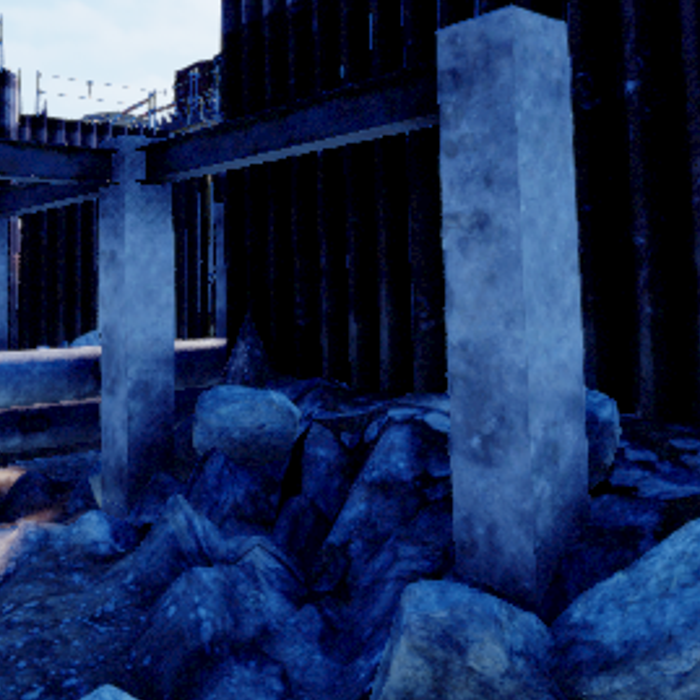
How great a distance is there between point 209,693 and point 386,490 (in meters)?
2.15

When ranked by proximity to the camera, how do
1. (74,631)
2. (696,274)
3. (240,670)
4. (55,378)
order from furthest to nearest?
1. (55,378)
2. (696,274)
3. (74,631)
4. (240,670)

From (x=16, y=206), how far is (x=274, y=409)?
5.95 m

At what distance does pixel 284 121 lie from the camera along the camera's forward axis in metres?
7.08

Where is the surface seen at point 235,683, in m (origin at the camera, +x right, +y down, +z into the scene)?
(-0.73, 1.96, 5.33)

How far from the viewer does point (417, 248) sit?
29.4 ft

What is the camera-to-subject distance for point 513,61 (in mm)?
5056

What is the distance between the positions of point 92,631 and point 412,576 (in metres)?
2.25

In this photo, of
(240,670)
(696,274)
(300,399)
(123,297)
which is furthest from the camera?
(300,399)

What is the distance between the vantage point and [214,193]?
25.8 metres

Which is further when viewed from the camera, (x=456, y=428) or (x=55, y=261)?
(x=55, y=261)

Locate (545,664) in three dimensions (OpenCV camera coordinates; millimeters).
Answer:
(897, 1455, 4367)

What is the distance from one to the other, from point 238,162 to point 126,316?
2289 mm

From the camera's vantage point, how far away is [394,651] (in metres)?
4.57

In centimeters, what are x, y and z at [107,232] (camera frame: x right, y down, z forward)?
(-273, -134, 900)

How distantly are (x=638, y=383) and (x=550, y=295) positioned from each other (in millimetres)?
2425

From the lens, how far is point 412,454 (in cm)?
708

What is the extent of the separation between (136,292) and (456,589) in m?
5.54

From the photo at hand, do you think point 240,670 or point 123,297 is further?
point 123,297

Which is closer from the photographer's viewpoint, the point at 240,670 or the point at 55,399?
the point at 240,670

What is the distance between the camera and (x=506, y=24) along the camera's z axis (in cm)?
507

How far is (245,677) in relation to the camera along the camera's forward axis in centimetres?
539

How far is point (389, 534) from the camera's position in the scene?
649 centimetres
